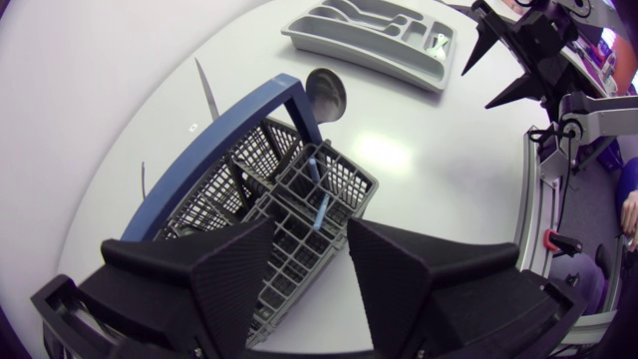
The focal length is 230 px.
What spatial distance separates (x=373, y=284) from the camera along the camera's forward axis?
74mm

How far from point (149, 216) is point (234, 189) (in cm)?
16.6

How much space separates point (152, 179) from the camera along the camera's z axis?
1.216 ft

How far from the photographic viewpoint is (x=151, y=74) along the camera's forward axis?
1.623 ft

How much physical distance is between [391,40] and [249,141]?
1.181ft

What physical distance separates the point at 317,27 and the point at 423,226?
47.2 centimetres

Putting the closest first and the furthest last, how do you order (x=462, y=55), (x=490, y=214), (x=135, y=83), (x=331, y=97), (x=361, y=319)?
1. (x=331, y=97)
2. (x=361, y=319)
3. (x=490, y=214)
4. (x=462, y=55)
5. (x=135, y=83)

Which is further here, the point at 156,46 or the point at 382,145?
the point at 156,46

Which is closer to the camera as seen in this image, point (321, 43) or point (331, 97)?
point (331, 97)

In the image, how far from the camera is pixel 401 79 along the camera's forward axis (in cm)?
38.7

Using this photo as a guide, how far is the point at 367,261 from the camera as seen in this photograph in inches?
3.22

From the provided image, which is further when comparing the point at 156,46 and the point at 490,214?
the point at 156,46

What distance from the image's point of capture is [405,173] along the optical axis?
310mm

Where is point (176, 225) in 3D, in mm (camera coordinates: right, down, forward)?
(-138, 66, 200)

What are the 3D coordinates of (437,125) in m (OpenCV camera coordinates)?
(0.218, -0.064, 0.339)

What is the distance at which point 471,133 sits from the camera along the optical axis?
322 millimetres

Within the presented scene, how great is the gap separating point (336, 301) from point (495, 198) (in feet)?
0.941

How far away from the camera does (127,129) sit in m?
0.464

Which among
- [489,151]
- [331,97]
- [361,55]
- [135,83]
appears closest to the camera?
[331,97]

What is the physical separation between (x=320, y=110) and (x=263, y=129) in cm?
9.1

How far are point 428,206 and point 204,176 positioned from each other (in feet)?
0.933

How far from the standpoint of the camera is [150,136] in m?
0.429

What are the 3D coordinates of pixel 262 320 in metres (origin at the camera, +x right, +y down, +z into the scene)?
(-0.037, 0.123, 0.142)
